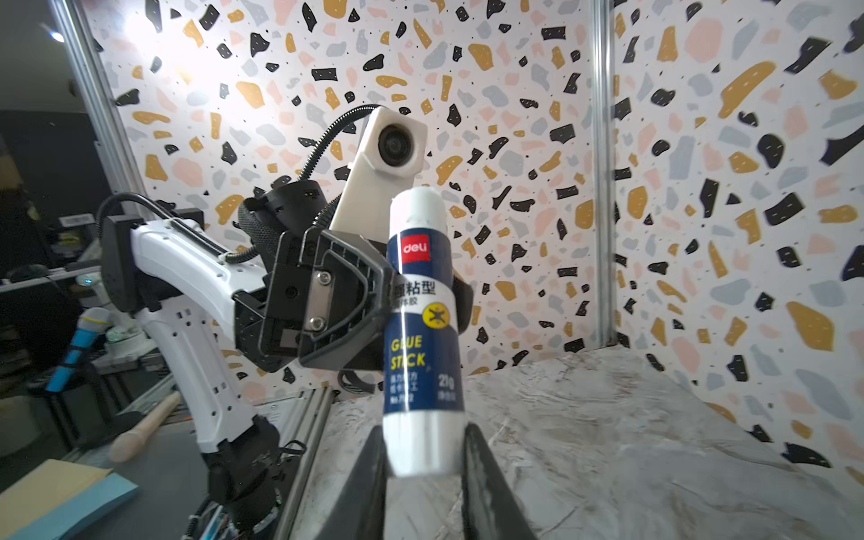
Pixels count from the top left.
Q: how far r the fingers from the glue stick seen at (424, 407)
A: 16 mm.
